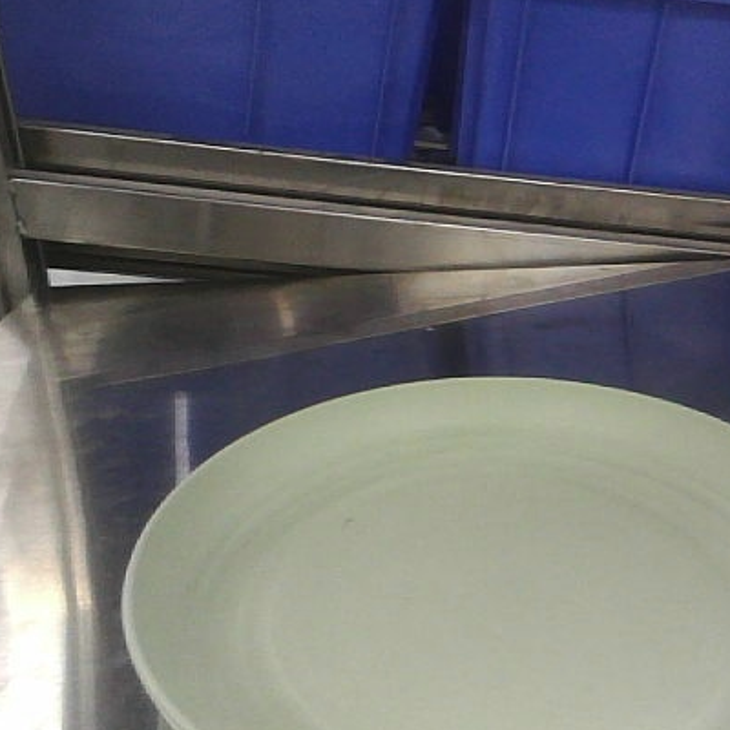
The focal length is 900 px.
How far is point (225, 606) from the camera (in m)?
0.29
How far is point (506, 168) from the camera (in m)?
0.68
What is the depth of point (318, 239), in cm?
61.6
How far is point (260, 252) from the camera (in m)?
0.62
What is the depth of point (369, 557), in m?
0.31
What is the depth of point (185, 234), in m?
0.61
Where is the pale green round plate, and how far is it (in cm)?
(451, 601), 28.6 cm
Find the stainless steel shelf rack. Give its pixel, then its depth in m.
(176, 289), 0.668 m
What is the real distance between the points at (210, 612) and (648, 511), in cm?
16.0
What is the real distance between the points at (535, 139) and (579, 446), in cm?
38.1
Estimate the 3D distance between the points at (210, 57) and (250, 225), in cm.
16.7
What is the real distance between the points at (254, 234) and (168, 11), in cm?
19.6
